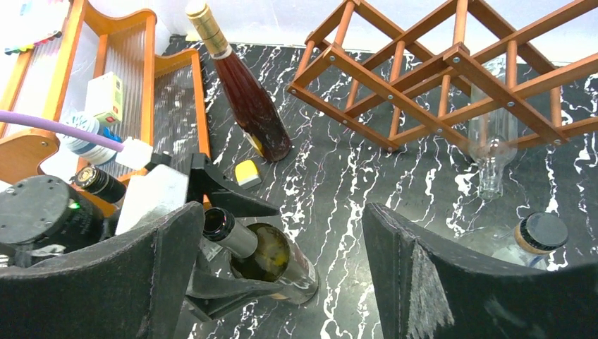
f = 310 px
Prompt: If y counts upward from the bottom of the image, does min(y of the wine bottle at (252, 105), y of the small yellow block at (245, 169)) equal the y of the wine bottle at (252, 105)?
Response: no

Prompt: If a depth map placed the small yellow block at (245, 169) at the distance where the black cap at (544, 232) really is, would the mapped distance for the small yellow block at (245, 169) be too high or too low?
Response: too low

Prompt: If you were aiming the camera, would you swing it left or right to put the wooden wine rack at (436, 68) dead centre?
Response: right

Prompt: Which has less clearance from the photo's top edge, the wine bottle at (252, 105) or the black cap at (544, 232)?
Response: the wine bottle

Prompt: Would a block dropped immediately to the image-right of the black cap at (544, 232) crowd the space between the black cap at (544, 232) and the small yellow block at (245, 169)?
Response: no

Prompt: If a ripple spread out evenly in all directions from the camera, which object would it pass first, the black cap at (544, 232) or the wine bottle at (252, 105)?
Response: the black cap

